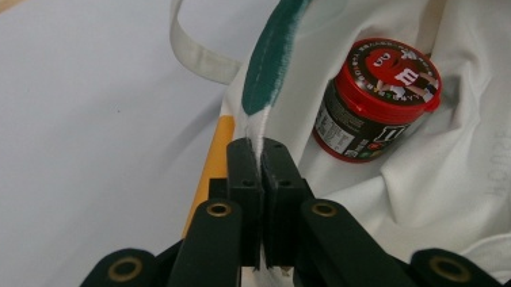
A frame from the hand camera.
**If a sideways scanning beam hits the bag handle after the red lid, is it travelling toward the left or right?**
left

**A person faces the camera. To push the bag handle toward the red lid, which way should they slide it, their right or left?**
left

